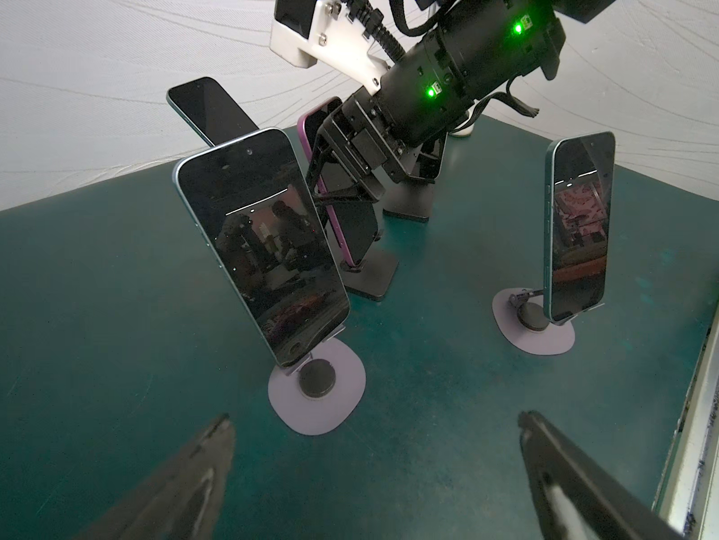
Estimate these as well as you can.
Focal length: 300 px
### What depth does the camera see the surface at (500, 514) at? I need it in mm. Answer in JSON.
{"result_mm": 218}

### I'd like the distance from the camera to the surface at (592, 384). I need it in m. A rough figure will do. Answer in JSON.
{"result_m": 0.28}

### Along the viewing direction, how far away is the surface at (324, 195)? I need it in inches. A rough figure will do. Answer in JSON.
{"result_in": 10}

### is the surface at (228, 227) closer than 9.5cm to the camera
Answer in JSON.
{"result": false}

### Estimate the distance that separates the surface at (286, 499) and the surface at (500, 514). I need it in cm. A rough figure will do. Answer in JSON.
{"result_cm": 15}

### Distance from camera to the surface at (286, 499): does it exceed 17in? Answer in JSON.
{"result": false}

